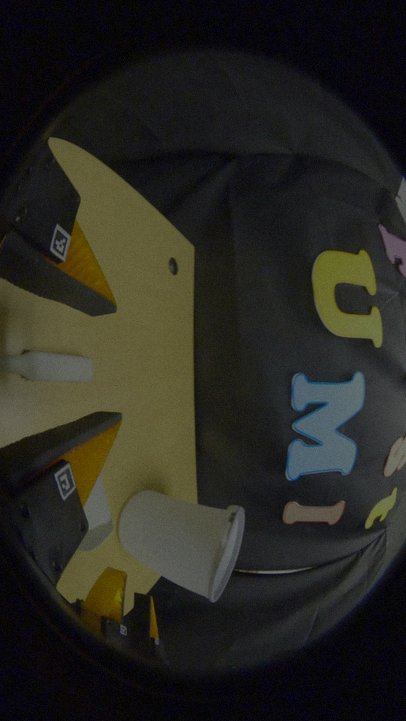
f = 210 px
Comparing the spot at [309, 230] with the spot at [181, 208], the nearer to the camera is the spot at [309, 230].
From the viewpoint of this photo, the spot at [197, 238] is 24 inches away.
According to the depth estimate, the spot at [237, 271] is 22 inches from the camera.
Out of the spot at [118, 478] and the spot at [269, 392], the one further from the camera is the spot at [269, 392].
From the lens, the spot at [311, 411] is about 18 inches away.
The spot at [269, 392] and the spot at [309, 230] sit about 20 inches from each other.
